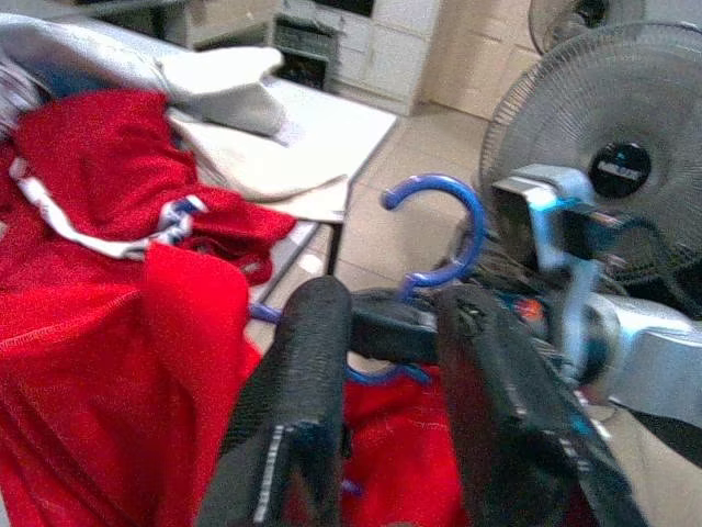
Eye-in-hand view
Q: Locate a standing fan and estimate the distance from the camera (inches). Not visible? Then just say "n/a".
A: (603, 132), 27 in
